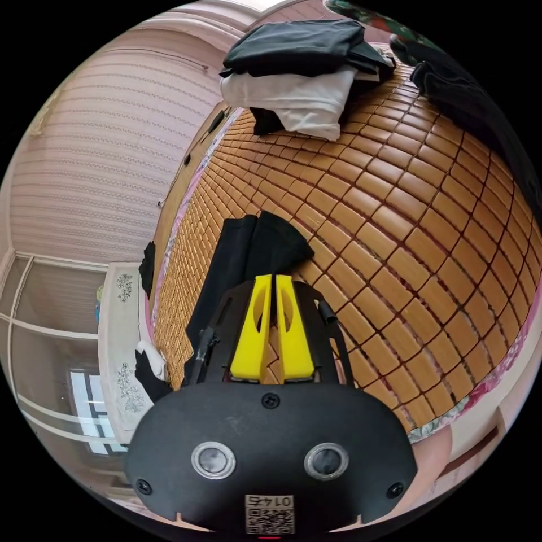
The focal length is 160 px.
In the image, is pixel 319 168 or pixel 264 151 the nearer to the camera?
pixel 319 168

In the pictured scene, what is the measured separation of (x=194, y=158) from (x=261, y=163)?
2.870ft

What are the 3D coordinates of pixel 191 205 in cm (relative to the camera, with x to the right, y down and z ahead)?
(-36.3, -31.6, 60.9)

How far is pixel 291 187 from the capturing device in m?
0.229

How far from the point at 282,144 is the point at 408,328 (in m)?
0.363

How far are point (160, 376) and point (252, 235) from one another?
0.939m

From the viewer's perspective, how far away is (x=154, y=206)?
1.404 metres

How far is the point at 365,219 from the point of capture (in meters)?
0.153

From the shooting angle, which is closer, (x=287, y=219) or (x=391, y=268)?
(x=391, y=268)

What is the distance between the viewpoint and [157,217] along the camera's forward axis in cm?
150.8

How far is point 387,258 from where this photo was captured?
0.136 m

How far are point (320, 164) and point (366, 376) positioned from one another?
0.931ft

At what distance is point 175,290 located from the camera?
0.621 m

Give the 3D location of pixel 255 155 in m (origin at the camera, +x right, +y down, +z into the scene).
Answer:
(-0.043, -0.292, 0.315)

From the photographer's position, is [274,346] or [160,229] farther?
[160,229]

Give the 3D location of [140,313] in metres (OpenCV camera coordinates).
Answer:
(-1.404, 0.386, 1.295)

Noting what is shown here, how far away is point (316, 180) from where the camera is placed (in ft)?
0.649

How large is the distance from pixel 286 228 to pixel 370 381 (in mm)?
219

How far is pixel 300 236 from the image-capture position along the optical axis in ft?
0.657

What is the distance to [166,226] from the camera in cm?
102.3

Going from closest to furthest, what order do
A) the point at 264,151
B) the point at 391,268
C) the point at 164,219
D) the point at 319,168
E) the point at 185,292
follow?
the point at 391,268
the point at 319,168
the point at 264,151
the point at 185,292
the point at 164,219

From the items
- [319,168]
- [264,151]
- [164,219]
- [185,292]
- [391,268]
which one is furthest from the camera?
[164,219]

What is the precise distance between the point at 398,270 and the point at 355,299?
54mm
